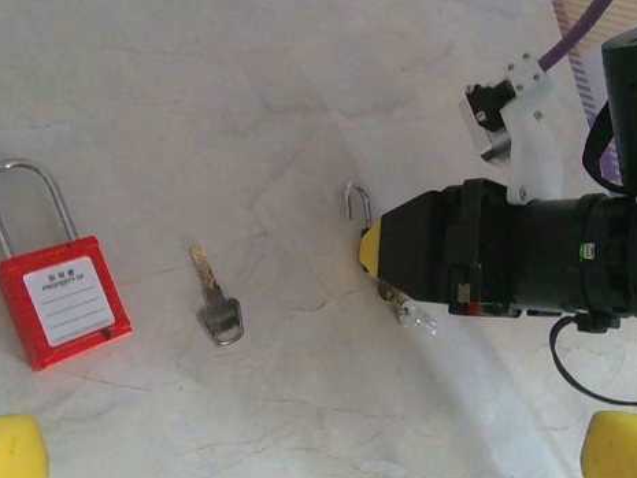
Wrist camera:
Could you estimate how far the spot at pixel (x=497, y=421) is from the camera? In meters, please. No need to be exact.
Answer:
Approximately 0.39 meters.
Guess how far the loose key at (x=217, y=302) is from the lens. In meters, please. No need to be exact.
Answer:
Approximately 0.27 meters.
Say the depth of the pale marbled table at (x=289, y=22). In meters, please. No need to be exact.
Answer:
Approximately 0.37 meters.
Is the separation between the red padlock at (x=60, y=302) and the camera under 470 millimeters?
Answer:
Yes.
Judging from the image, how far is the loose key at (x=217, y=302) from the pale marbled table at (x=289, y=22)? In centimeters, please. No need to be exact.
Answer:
Approximately 20 centimeters.
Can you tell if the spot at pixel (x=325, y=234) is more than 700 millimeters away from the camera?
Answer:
No.
